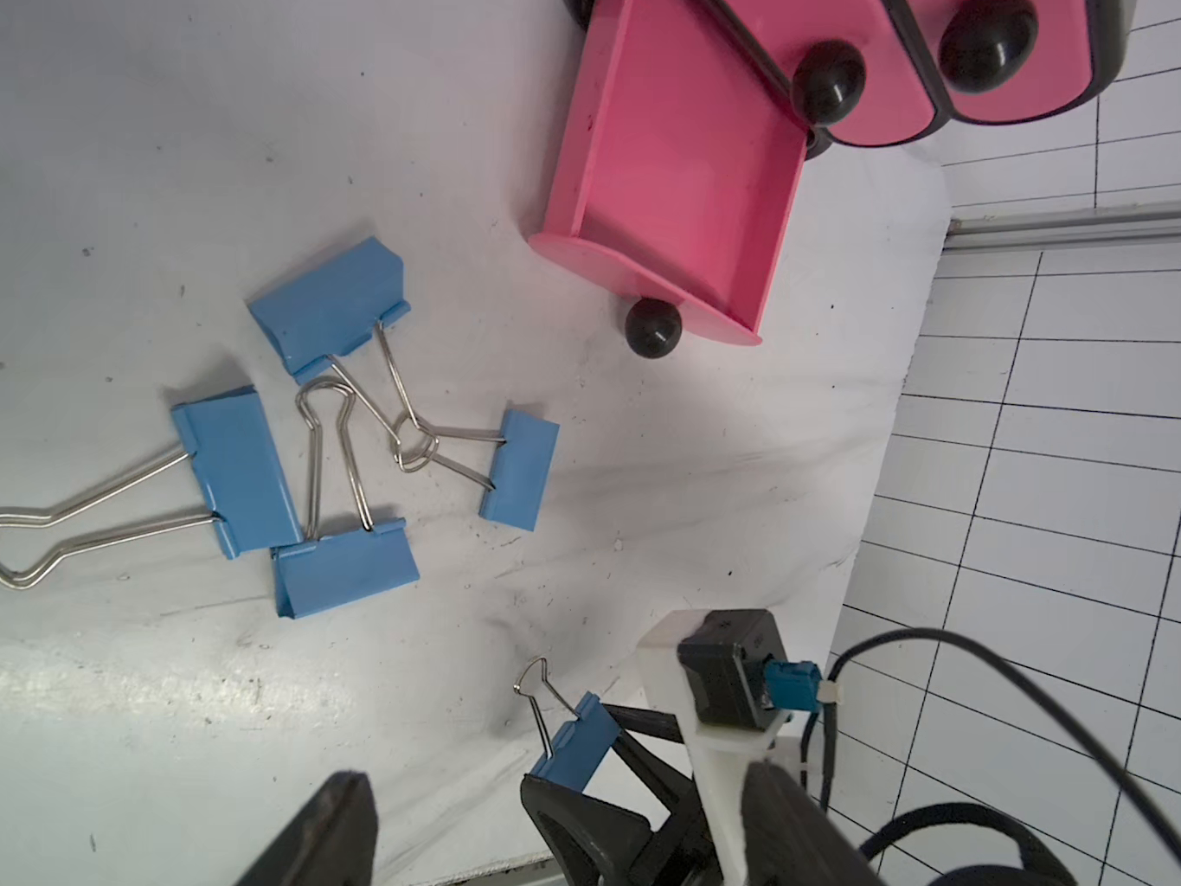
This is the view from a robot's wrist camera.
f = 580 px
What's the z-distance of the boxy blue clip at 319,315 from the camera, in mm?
Roughly 198 millimeters.

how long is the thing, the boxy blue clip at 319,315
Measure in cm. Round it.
Roughly 5 centimeters.

